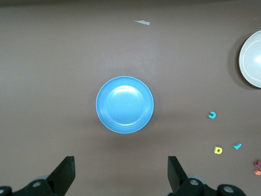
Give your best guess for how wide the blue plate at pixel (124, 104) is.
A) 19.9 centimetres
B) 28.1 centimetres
A) 19.9 centimetres
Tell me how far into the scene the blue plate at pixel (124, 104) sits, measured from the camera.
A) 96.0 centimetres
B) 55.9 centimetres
B) 55.9 centimetres
